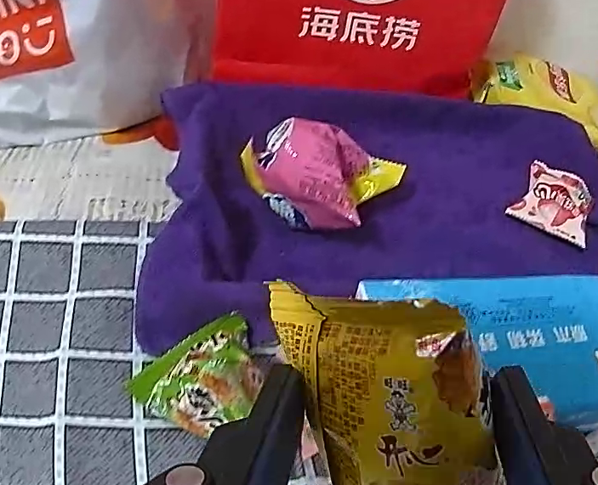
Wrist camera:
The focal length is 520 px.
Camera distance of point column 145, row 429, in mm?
250 mm

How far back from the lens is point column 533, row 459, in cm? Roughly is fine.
7 cm

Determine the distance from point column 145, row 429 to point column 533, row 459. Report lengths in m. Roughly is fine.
0.22 m

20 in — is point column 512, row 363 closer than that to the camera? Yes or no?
yes

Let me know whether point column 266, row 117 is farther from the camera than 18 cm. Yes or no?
yes

